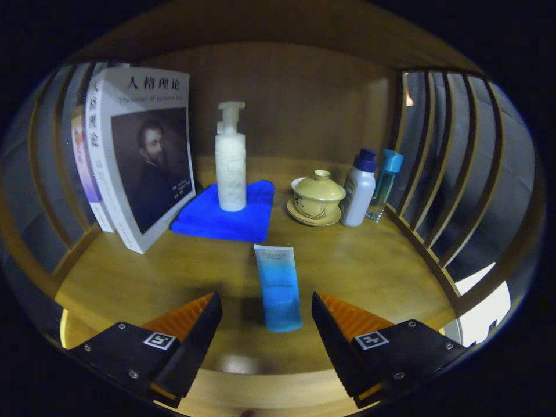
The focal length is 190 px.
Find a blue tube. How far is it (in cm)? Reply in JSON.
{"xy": [277, 287], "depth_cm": 15.7}
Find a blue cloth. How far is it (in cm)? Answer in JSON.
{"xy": [229, 216], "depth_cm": 26.2}
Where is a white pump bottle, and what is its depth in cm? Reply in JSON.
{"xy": [231, 158], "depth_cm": 23.4}
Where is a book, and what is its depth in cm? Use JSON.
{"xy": [144, 157], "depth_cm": 18.1}
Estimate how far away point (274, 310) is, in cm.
13.9
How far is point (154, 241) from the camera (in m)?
0.23
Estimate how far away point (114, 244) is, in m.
0.21
